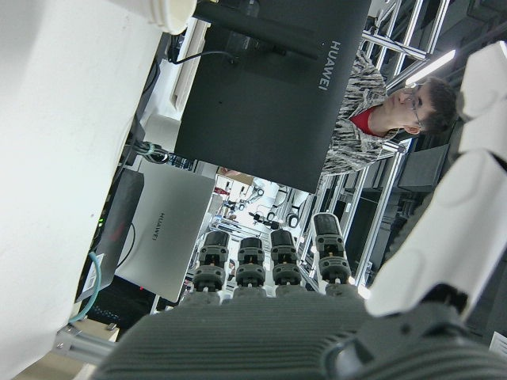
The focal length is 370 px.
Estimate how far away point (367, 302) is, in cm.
7.8
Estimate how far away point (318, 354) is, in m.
0.074
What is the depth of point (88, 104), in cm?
41.5
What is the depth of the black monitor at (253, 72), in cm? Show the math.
Physical size ≈ 30.5 cm
Endpoints: (202, 58), (342, 97)
Apparent size = √((342 - 202)² + (97 - 58)²) = 145 px
Depth = focal length × physical size / apparent size = 370 × 30.5 / 145 = 77.8 cm
